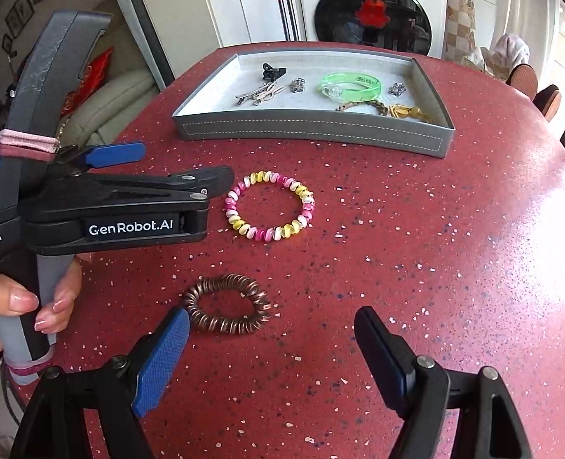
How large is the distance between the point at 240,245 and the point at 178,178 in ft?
0.264

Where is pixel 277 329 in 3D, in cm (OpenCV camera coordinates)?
(-0.3, 6.2, 14.8)

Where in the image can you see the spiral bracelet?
[261, 235]

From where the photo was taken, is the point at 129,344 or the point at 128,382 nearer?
the point at 128,382

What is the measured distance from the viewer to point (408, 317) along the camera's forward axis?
140mm

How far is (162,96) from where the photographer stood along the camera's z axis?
38.7cm

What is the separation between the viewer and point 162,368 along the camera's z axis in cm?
7.5

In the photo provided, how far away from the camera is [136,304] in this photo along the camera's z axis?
16.8cm

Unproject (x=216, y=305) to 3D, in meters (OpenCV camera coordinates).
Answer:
(-0.044, 0.051, 0.162)

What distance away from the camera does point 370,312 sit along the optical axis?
0.100 m

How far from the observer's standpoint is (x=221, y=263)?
0.588 feet

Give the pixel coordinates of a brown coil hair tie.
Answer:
(228, 325)

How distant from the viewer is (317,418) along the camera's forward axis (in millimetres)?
115

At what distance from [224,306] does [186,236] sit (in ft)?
0.253

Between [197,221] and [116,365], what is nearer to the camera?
[116,365]

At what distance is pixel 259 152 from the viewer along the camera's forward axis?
24.0cm

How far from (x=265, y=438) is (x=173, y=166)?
0.261m

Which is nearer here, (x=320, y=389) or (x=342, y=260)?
(x=320, y=389)

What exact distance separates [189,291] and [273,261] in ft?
0.202
